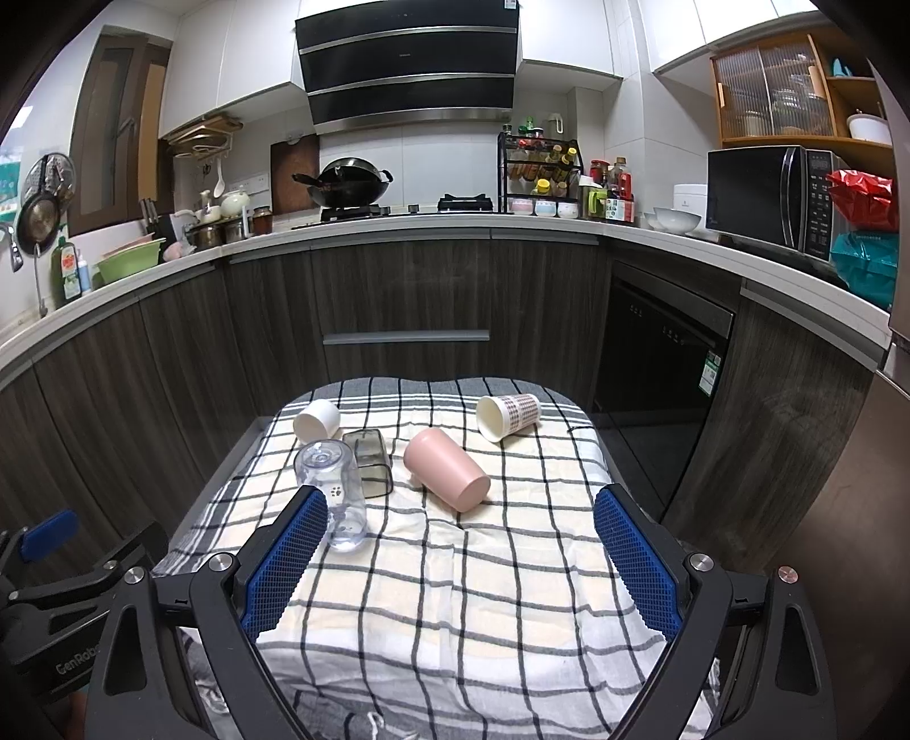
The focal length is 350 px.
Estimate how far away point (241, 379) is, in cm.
121.1
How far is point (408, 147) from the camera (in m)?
1.311
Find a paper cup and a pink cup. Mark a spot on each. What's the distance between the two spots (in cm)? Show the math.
Paper cup: pixel (500, 414), depth ~ 52.8 cm
Pink cup: pixel (434, 458), depth ~ 43.7 cm
Difference in the image plane ~ 10.6 cm
Depth difference = 52.8 - 43.7 = 9.1 cm
Total distance = sqrt(difference in the image plane**2 + depth difference**2) = sqrt(10.6**2 + 9.1**2) = 14.0 cm
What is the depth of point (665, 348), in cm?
74.3
